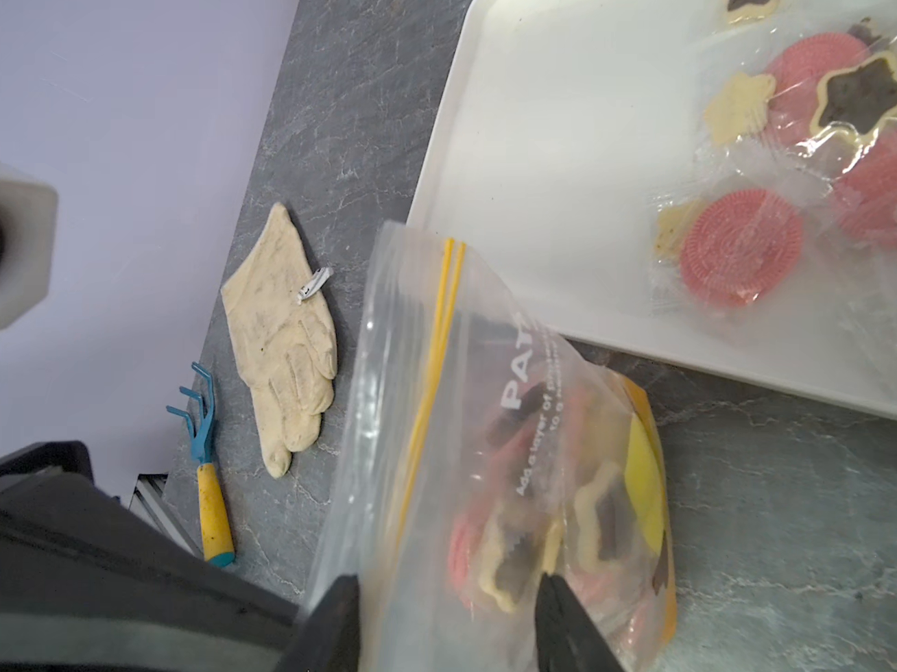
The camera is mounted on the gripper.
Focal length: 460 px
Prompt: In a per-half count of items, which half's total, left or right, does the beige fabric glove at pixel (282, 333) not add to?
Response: Right

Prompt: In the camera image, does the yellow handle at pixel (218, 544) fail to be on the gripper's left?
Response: No

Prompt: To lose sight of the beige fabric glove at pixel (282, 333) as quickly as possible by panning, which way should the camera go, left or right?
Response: Right

